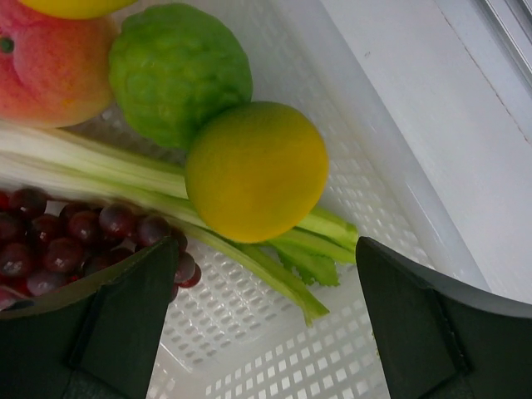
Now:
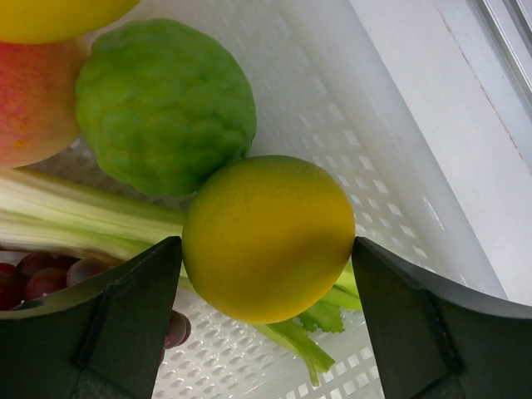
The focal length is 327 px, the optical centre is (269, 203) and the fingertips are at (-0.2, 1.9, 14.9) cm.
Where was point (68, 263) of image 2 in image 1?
[100, 211]
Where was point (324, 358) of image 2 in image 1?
[319, 307]
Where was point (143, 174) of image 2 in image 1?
[158, 124]
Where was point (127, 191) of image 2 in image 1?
[146, 144]
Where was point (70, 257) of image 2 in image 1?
[101, 206]
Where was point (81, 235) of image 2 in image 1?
[111, 185]
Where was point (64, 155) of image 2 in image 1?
[99, 123]
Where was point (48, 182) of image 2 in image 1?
[86, 140]
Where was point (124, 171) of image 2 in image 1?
[143, 122]
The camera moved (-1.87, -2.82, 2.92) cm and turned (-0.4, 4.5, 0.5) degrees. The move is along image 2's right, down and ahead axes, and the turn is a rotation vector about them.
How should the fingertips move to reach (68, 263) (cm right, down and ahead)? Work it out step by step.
Same point in image 1: (100, 211)
Lens distortion: small
With the camera's turn undone = (100, 211) rotated by (0.4, -4.5, -0.5) degrees = (66, 211)
Disparity in y = 211 − 263 = -52 px
Pixels from centre = 211 − 203 = 8 px
Depth = (focal length × move down − pixels from centre × move ahead) / disparity = (327 × (-2.82) − 8 × 2.92) / (-52) = (-922.14 − 23.36) / (-52) = -945.5 / (-52) = 18.2 cm
Right of the camera = (x − centre x) × depth / focal length = (68 − 269) × 18.2 / 327 = -11.2 cm
Down from the camera = (y − centre y) × depth / focal length = (263 − 203) × 18.2 / 327 = 3.3 cm
Offset = (right, down, depth) − fingertips = (-11.2, 3.3, 18.2) − (-0.2, 1.9, 14.9) = (-11.0, 1.4, 3.3) cm
Would closing now pinch that exact spot? no
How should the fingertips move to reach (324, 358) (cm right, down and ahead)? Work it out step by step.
Same point in image 1: (319, 307)
Lens distortion: small
With the camera's turn undone = (319, 307) rotated by (0.4, -4.5, -0.5) degrees = (294, 303)
Disparity in y = 303 − 358 = -55 px
Pixels from centre = 303 − 203 = 100 px
Depth = (focal length × move down − pixels from centre × move ahead) / disparity = (327 × (-2.82) − 100 × 2.92) / (-55) = (-922.14 − 292) / (-55) = -1214.14 / (-55) = 22.1 cm
Right of the camera ≈ 3.8 cm
Down from the camera ≈ 10.6 cm
Offset = (right, down, depth) − fingertips = (3.8, 10.6, 22.1) − (-0.2, 1.9, 14.9) = (4.0, 8.7, 7.2) cm
Would closing now pinch that exact spot? no
